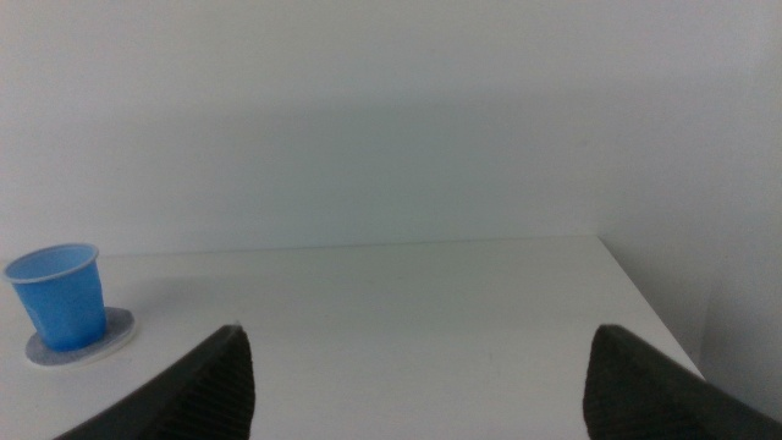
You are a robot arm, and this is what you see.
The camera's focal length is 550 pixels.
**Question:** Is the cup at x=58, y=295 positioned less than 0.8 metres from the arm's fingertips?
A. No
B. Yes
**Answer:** B.

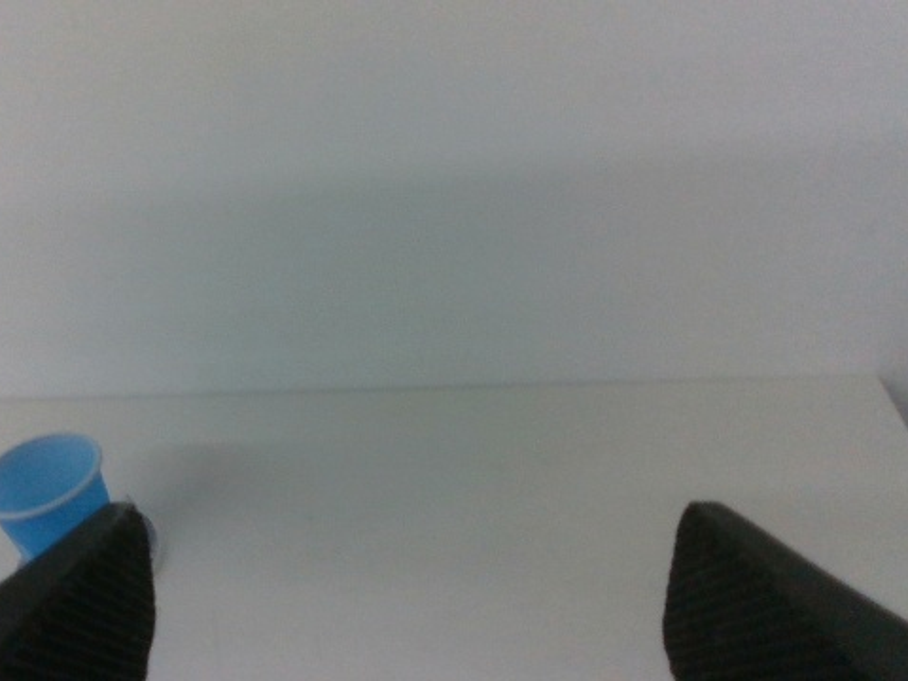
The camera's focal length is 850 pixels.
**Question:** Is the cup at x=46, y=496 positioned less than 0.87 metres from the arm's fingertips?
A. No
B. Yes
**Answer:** B.

